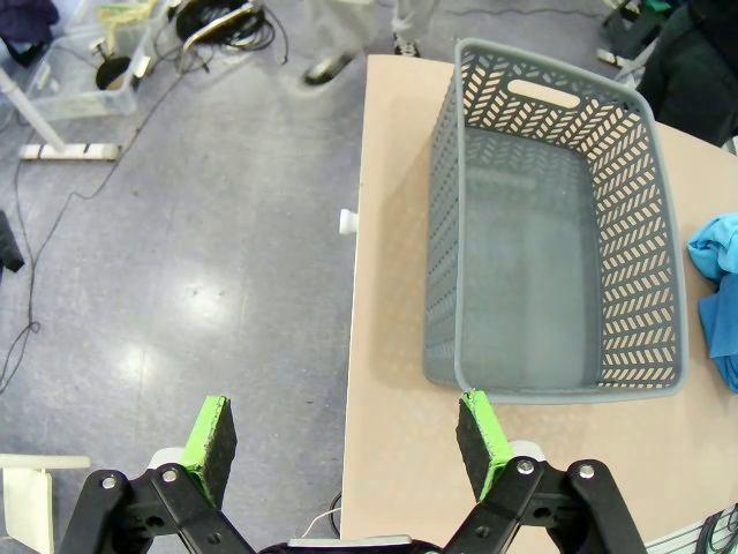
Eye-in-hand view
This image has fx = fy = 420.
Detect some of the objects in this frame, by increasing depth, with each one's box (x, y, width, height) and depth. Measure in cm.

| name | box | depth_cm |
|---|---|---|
| blue cloth | [699, 274, 39, 120] | 37.5 |
| gray plastic basket | [424, 39, 263, 365] | 41.6 |
| blue cloth | [687, 214, 51, 69] | 42.9 |
| clear plastic bin | [27, 24, 126, 97] | 133.7 |
| black cable coil | [175, 0, 96, 47] | 143.1 |

